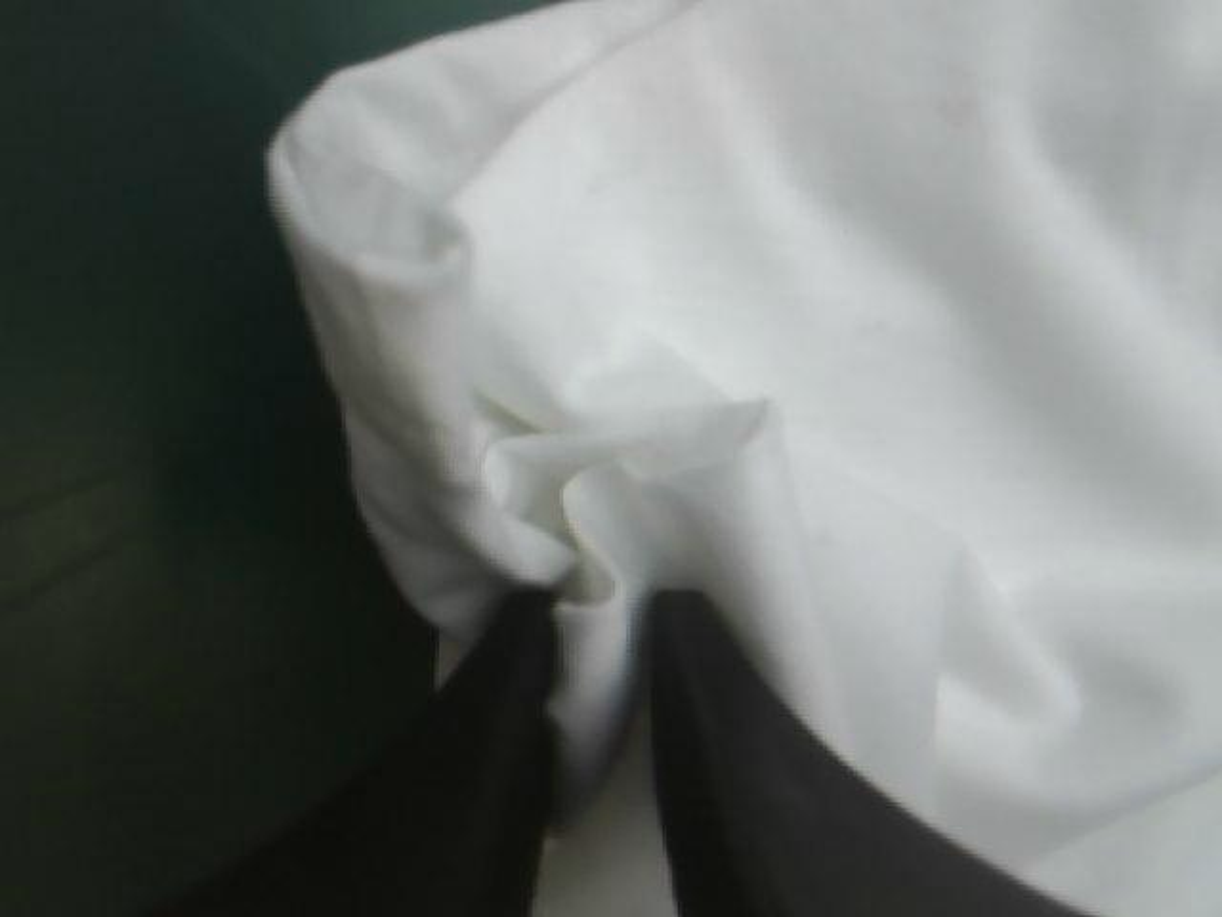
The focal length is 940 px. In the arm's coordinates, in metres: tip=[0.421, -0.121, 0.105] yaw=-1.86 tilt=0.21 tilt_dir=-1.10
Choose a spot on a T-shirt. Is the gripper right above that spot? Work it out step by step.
T-shirt: at (862, 383)
Spot straight below the gripper: (615, 659)
Offset right in the picture ≈ 0.040 m
Offset up in the picture ≈ 0.031 m
Picture right, in the arm's axes = (cos(yaw), sin(yaw)) = (cos(-1.86), sin(-1.86)) = (-0.285, -0.958)
Picture up, in the arm's axes = (-sin(yaw), cos(yaw)) = (0.958, -0.285)
Move = offset right × picture right + offset up × picture up = 0.040 × (-0.285, -0.958) + 0.031 × (0.958, -0.285) = (0.018, -0.047) m
Target = tip + move = (0.421, -0.121) + (0.018, -0.047) = (0.439, -0.168) m
Distance to move = √(0.018² + (-0.047)²) = 0.050 m
Lined up (within 0.02 m)? 0.050 ≥ 0.02, so no
